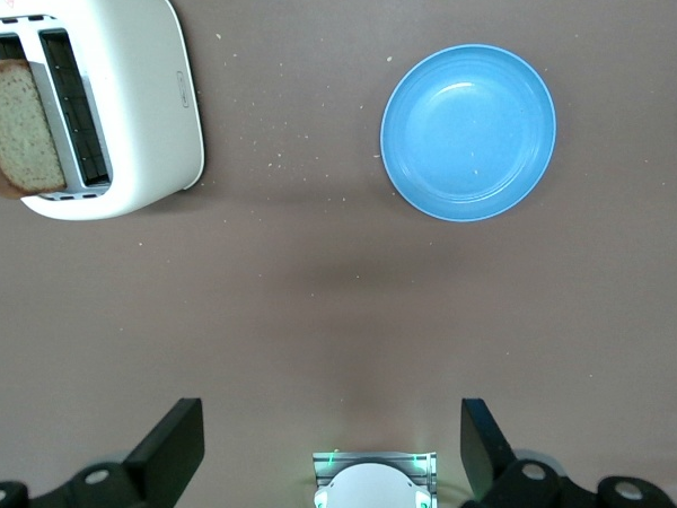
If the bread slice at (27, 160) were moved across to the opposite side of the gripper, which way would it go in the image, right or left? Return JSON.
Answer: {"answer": "right"}
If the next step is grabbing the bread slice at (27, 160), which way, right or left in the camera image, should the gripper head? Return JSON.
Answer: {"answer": "left"}
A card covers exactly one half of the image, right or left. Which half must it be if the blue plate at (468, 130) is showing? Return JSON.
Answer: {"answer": "left"}
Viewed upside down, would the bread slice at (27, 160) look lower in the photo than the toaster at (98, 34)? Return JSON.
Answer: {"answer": "no"}
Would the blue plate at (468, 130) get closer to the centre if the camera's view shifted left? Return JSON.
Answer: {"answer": "no"}
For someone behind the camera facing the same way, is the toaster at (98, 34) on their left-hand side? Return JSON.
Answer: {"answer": "yes"}
